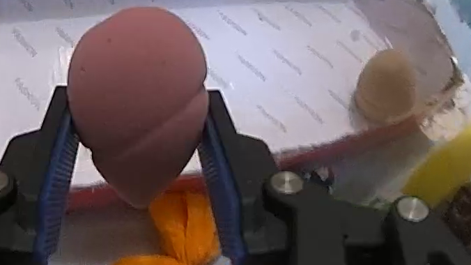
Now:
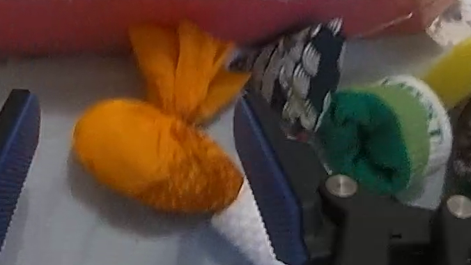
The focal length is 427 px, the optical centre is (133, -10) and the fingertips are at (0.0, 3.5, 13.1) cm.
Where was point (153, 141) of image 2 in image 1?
out of view
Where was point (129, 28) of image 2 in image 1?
[144, 203]
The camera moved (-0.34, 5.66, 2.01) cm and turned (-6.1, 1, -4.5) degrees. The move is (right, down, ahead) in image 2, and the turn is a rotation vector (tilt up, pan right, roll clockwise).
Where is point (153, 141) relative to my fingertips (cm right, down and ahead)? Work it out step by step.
In image 1: out of view, so can't triangulate
Depth: about 13.3 cm
Right of the camera: about 0.7 cm
Down from the camera: about 4.9 cm
Offset = (right, down, depth) - fingertips = (0.7, 4.9, 13.3) - (0.0, 3.5, 13.1) = (0.7, 1.4, 0.2) cm
Would the fingertips close on that exact spot? maybe
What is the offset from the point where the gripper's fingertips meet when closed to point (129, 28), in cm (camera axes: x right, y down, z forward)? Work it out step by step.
In image 1: (144, 203)
Lens distortion: too large to triangulate
Depth: about 15.9 cm
Right of the camera = (x - centre x) * depth / focal length = (129 - 133) * 15.9 / 427 = -0.1 cm
Down from the camera = (y - centre y) * depth / focal length = (28 - (-10)) * 15.9 / 427 = 1.4 cm
Offset = (right, down, depth) - fingertips = (-0.1, 1.4, 15.9) - (0.0, 3.5, 13.1) = (-0.1, -2.1, 2.8) cm
Would the fingertips close on that exact spot? no
